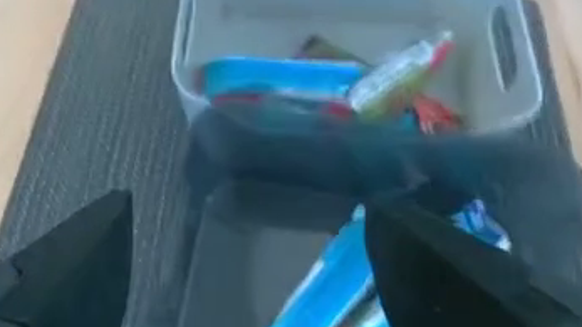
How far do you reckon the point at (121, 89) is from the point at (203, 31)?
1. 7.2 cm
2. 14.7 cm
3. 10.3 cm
1.
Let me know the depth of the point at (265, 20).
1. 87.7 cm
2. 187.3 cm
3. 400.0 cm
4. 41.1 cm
4.
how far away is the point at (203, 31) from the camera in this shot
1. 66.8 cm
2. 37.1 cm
2.
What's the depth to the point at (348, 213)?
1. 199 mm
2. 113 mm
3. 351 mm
3.
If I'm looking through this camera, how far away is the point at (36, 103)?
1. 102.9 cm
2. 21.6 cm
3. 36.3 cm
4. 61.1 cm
3.
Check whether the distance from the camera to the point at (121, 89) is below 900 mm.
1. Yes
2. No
1.
